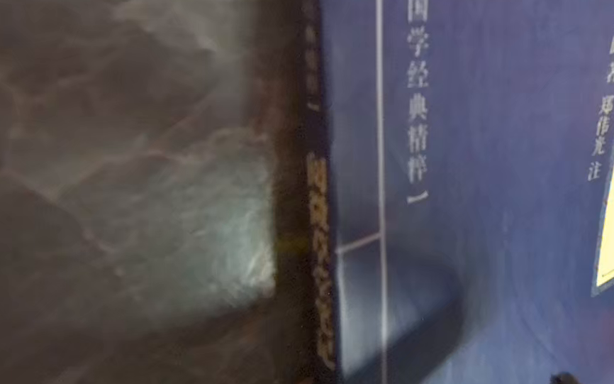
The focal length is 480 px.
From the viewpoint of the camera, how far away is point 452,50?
0.266 feet

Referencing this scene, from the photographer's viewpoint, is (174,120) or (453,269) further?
(453,269)

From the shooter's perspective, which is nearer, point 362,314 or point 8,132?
point 8,132

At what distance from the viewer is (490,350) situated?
11.5cm

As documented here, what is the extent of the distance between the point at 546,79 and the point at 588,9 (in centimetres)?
1.7

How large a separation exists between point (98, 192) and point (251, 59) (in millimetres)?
28

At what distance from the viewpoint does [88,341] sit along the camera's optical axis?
8.5cm

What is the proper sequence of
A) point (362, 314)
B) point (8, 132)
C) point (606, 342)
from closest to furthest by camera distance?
point (8, 132), point (362, 314), point (606, 342)

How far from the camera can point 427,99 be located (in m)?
0.083

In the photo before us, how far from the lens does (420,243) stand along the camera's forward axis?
94 mm

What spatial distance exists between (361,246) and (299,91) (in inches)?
1.11

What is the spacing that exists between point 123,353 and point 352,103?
2.00 inches

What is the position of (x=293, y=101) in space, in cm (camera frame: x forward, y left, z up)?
(8.5, 0.2, 1.5)

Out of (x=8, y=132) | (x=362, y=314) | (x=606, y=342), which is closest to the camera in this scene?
(x=8, y=132)

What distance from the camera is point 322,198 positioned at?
87 mm

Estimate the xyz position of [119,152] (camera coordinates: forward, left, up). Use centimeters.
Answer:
(7.8, 2.5, 0.6)

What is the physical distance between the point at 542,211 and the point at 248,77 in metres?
0.074

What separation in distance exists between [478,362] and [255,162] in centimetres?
7.1

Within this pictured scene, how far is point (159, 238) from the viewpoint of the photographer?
0.084 m

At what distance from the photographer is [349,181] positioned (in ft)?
0.275

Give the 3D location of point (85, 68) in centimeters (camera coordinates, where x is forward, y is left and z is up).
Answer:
(7.3, 2.8, 1.6)

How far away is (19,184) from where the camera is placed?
75mm
